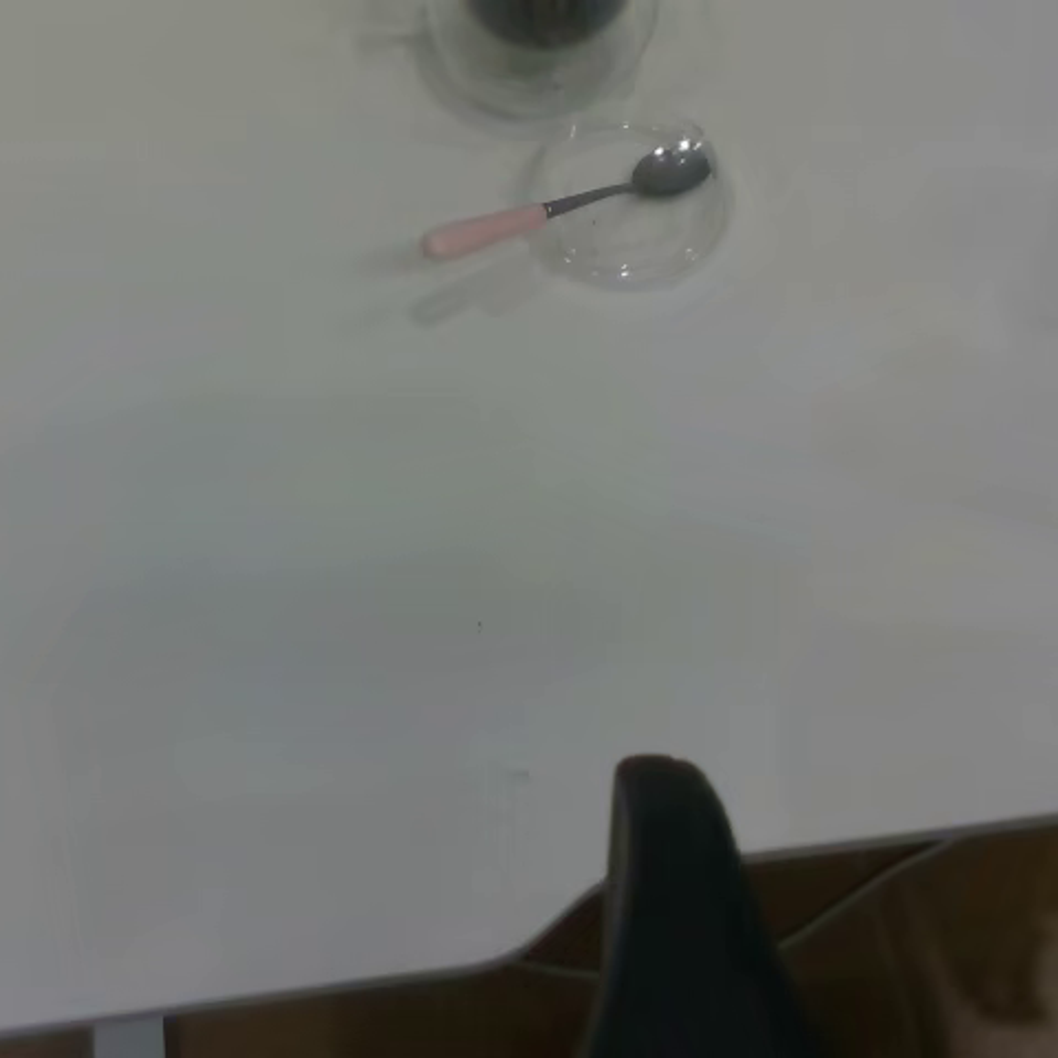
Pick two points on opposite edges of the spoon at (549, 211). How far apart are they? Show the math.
Real size ≈ 13.2 cm
Opposite edges: (423, 253), (707, 159)
Size in pixels = √((707 - 423)² + (253 - 159)²) = 299 px
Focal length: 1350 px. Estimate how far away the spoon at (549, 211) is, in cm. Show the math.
Distance = focal length × real size / size in pixels = 1350 × 13.2 / 299 = 59.6 cm
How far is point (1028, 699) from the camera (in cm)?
48.4
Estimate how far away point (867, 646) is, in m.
0.494
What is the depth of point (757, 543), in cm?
51.2
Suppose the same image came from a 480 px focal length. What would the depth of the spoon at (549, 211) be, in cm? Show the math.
Distance = focal length × real size / size in pixels = 480 × 13.2 / 299 = 21.2 cm
